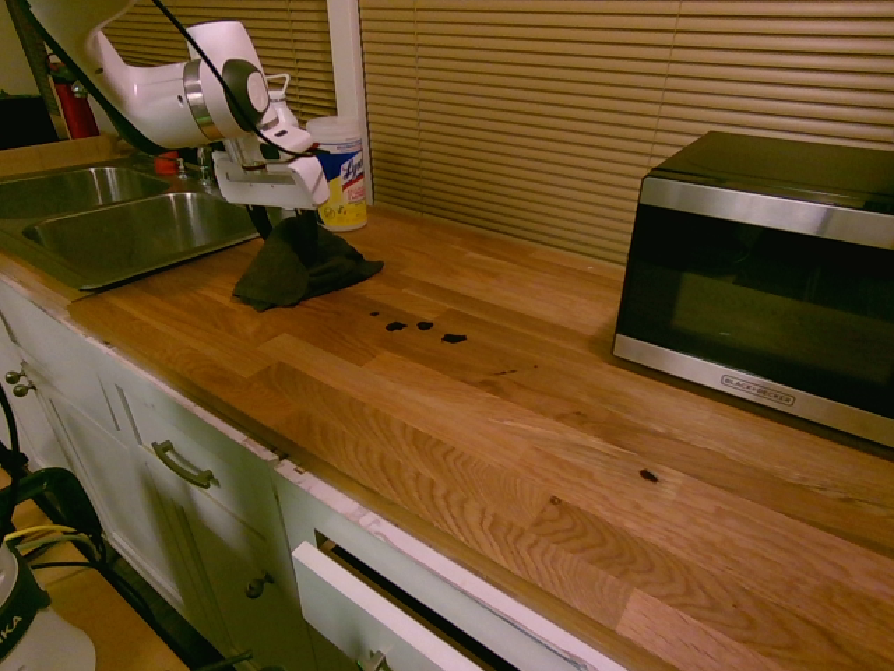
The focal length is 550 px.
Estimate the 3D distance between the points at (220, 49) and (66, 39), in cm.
18.0
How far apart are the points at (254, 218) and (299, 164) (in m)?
0.169
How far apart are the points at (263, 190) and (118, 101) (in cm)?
23.4
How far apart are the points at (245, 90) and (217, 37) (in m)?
0.088
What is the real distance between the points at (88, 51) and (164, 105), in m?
0.099
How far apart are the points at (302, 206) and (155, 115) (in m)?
0.220
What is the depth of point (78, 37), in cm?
52.4
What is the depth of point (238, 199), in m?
0.877
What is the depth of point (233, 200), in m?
0.885
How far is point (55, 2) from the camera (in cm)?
47.6
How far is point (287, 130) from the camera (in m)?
0.789
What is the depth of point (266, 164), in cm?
78.6
